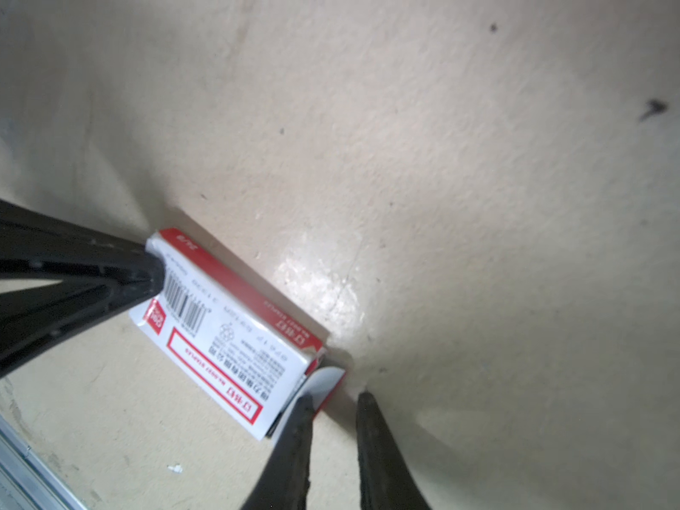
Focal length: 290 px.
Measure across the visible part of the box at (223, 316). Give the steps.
Real size ≈ 4.0 cm
Endpoints: (182, 369), (249, 284)
Apparent size = sqrt((249 - 182)^2 + (369 - 284)^2) = 108 px
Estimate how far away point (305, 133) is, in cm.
8.7
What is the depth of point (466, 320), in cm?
8.2
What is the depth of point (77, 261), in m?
0.084
